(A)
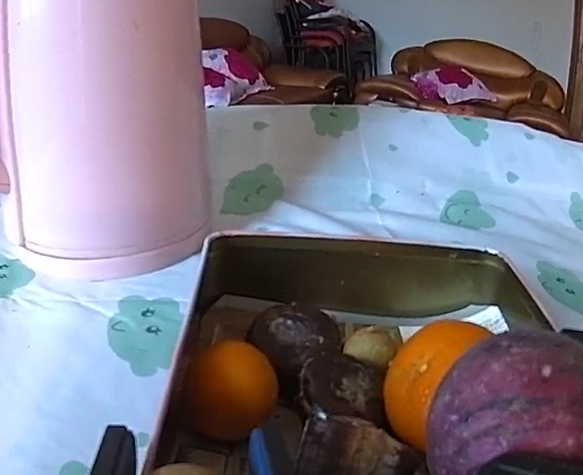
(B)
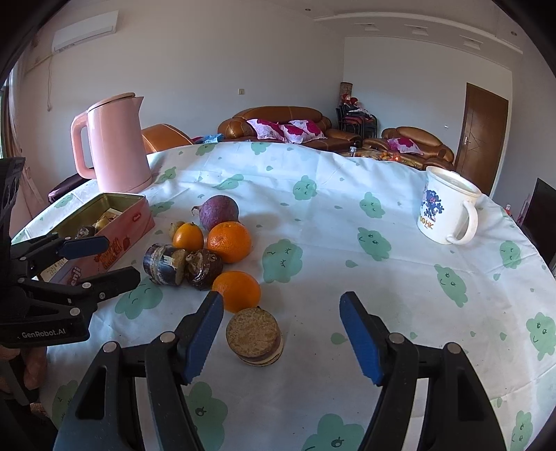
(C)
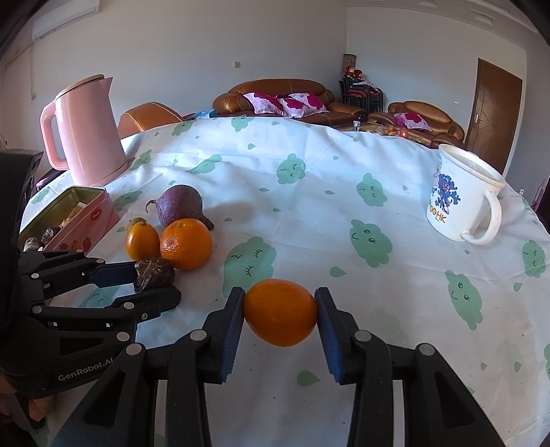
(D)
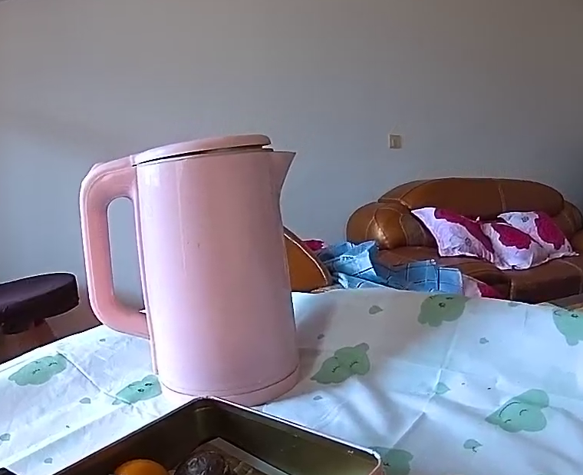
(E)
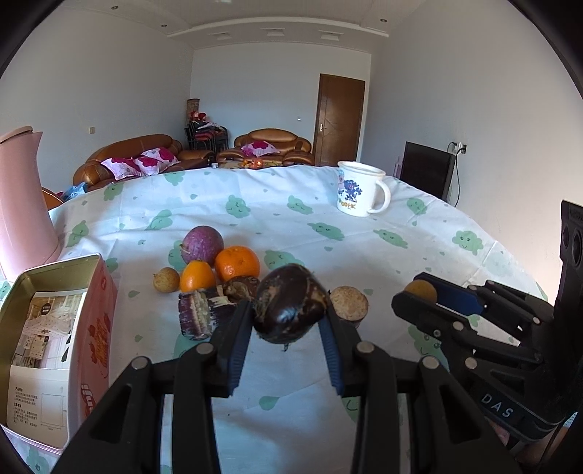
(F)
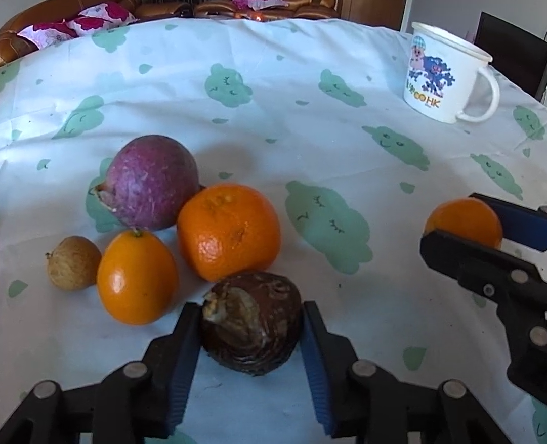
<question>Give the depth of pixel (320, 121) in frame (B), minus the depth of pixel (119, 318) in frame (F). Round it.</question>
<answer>119 inches</answer>
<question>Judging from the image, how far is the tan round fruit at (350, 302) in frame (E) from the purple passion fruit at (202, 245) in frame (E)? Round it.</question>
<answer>6 inches</answer>
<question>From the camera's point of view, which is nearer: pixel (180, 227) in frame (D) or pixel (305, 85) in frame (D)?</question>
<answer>Pixel (180, 227) in frame (D)</answer>
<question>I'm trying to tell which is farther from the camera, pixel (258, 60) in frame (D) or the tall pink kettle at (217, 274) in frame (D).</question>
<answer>Pixel (258, 60) in frame (D)</answer>
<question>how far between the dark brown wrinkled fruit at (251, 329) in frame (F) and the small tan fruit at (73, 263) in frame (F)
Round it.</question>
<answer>3 inches</answer>
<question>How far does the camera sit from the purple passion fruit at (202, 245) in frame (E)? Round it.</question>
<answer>9 inches</answer>
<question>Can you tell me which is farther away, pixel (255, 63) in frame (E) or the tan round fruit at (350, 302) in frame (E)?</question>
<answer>Pixel (255, 63) in frame (E)</answer>
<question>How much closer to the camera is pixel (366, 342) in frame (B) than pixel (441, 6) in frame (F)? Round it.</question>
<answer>86 inches</answer>
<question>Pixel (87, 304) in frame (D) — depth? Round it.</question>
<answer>89 inches</answer>
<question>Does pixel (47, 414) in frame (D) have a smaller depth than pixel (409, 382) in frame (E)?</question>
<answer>No</answer>
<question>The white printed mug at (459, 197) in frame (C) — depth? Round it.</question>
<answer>7 inches</answer>
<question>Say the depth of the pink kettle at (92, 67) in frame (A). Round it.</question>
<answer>10 inches</answer>
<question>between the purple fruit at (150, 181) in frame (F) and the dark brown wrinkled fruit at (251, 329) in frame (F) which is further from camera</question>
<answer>The purple fruit</answer>
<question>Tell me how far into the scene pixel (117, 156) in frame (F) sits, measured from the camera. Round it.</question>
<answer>5 inches</answer>
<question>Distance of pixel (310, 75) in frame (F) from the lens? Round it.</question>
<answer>12 inches</answer>
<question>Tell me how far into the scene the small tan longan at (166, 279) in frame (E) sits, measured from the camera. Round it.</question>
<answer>8 inches</answer>
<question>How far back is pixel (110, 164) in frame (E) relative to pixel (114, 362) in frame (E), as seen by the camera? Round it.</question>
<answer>62 inches</answer>
